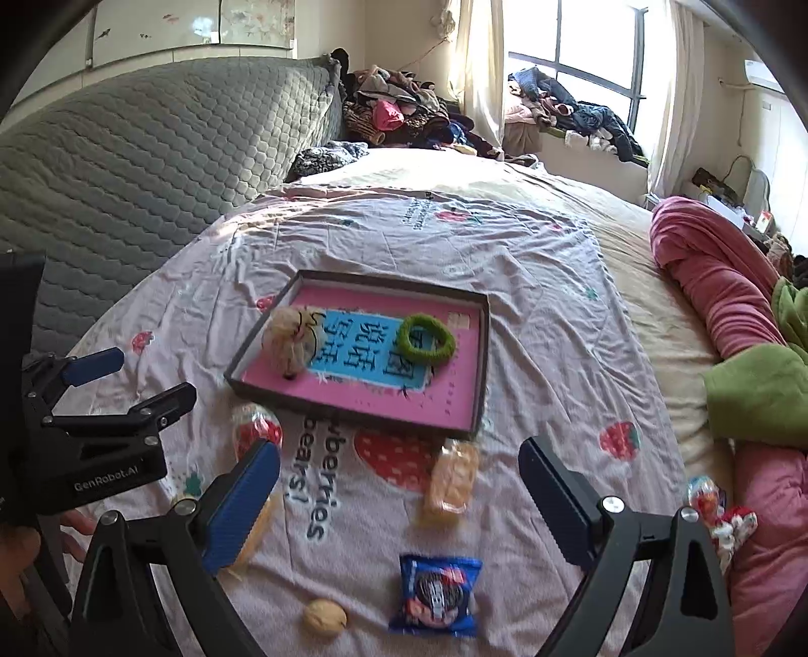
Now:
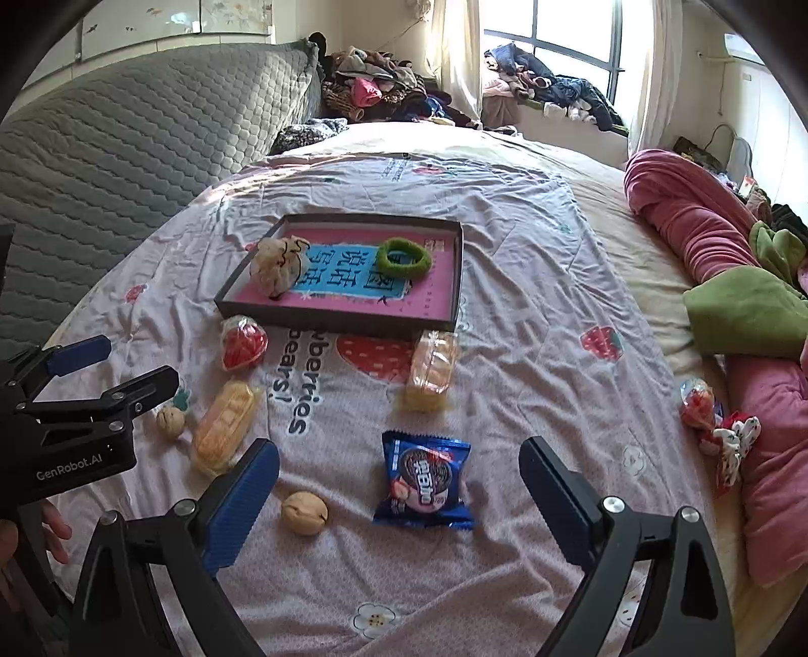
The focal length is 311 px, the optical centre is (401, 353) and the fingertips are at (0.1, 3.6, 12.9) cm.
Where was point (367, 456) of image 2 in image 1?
[384, 568]
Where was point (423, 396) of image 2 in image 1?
[441, 515]
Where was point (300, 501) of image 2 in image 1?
[322, 612]
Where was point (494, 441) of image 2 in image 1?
[505, 555]
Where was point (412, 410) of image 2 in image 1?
[429, 524]
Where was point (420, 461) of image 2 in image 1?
[435, 583]
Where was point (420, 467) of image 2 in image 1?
[434, 589]
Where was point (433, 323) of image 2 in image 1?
[455, 431]
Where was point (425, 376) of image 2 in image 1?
[444, 495]
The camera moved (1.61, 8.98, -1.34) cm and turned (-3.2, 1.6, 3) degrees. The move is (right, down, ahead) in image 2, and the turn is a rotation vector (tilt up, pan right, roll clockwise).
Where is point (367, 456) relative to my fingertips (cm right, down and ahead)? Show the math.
In image 1: (384, 568)
Lens distortion: too large to triangulate
Estimated depth ≈ 24.5 cm
Right of the camera ≈ -2.8 cm
Down from the camera ≈ 8.4 cm
From the fingertips = (right, down, depth) − fingertips = (-2.8, 8.4, 24.5) − (0.1, 3.6, 12.9) = (-2.9, 4.8, 11.6) cm
Between the fingers? no
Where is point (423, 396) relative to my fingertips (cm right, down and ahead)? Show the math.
In image 1: (441, 515)
Lens distortion: too large to triangulate
Estimated depth ≈ 26.7 cm
Right of the camera = (x − centre x) × depth / focal length = (423 − 401) × 26.7 / 311 = 1.9 cm
Down from the camera = (y − centre y) × depth / focal length = (396 − 353) × 26.7 / 311 = 3.7 cm
From the fingertips = (right, down, depth) − fingertips = (1.9, 3.7, 26.7) − (0.1, 3.6, 12.9) = (1.8, 0.1, 13.8) cm
Between the fingers? no
